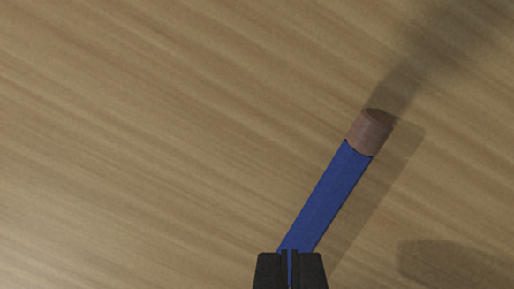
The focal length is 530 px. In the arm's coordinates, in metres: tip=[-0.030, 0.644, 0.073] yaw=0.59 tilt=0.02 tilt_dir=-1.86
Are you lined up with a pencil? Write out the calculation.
Pencil: at (337, 182)
Going straight down, the gripper lands at: (288, 201)
Gap right in the picture ≈ 0.014 m
Gap up in the picture ≈ 0.014 m
Picture right, in the arm's axes = (cos(yaw), sin(yaw)) = (cos(0.59), sin(0.59)) = (0.831, 0.556)
Picture up, in the arm's axes = (-sin(yaw), cos(yaw)) = (-0.556, 0.831)
Move = gap right · picture right + gap up · picture up = 0.014 · (0.831, 0.556) + 0.014 · (-0.556, 0.831) = (0.004, 0.019) m
Goal = tip + move = (-0.030, 0.644) + (0.004, 0.019) = (-0.026, 0.663) m
Length of the move = √(0.004² + 0.019²) = 0.019 m
Lined up (within 0.02 m)? 0.019 < 0.02, so yes
